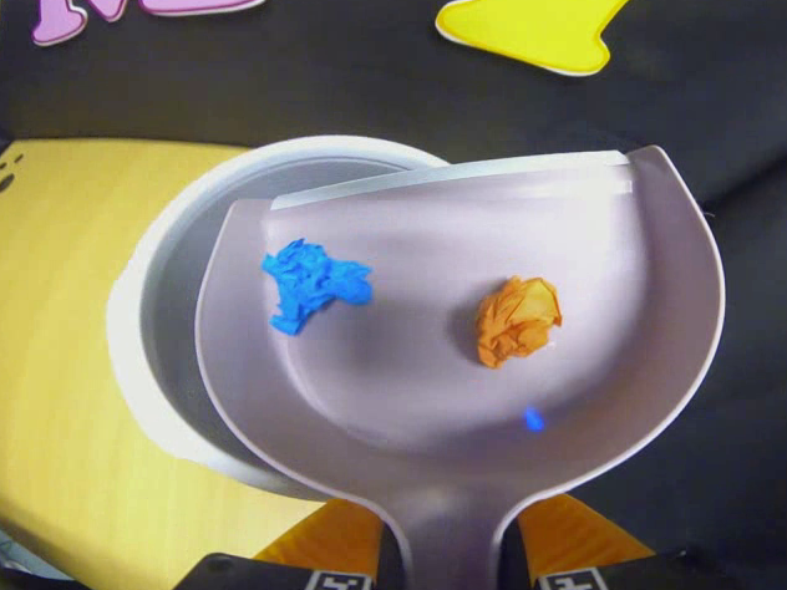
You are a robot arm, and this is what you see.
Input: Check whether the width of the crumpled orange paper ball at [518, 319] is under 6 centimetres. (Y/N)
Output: Y
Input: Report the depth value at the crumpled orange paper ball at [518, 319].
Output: 15.2 centimetres
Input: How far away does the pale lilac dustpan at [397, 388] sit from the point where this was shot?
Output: 15.8 centimetres
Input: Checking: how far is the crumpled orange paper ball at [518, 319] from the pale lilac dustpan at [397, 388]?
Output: 5.8 centimetres
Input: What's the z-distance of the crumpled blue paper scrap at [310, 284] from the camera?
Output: 17.0 centimetres
